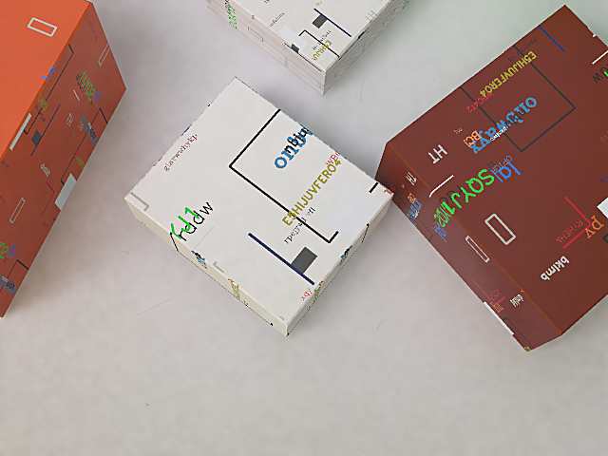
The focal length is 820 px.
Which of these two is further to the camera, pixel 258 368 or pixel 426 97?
pixel 426 97

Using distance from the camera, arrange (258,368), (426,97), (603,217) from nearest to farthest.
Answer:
(603,217) → (258,368) → (426,97)

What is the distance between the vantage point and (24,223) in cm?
33.9

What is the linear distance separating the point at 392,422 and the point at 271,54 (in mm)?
181

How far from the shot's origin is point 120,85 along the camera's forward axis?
0.381 meters

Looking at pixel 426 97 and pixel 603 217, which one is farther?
pixel 426 97

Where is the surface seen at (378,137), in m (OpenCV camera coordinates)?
(0.035, -0.043, 0.388)

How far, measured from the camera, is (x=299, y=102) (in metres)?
0.392

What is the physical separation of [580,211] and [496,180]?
0.036 meters

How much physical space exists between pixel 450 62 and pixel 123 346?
205mm

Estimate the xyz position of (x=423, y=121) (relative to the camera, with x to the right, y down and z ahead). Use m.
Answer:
(0.049, -0.044, 0.340)

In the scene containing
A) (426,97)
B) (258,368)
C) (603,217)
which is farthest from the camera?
(426,97)

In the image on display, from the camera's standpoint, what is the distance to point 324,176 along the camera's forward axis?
350 mm

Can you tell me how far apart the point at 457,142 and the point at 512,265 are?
56 millimetres

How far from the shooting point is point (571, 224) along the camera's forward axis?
329 mm

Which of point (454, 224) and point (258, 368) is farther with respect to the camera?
point (258, 368)

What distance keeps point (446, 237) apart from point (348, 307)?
2.10 inches

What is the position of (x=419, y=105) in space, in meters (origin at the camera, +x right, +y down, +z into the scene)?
(0.055, -0.058, 0.393)

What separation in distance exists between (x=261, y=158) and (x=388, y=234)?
69 millimetres

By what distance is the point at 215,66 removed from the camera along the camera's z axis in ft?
1.299

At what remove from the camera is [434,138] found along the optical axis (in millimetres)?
338

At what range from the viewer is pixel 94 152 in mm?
381

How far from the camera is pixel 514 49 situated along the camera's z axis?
0.351 metres
